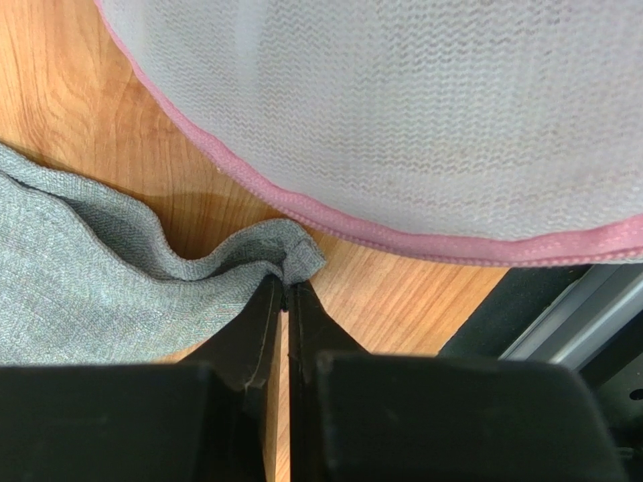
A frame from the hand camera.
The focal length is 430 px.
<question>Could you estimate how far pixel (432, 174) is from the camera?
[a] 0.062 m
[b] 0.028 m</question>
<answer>a</answer>
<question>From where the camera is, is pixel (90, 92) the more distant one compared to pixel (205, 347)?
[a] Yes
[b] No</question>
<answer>a</answer>
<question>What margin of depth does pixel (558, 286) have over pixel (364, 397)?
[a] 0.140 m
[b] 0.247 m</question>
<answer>a</answer>
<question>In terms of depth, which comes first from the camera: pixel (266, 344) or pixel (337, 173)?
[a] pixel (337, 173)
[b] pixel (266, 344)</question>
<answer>a</answer>
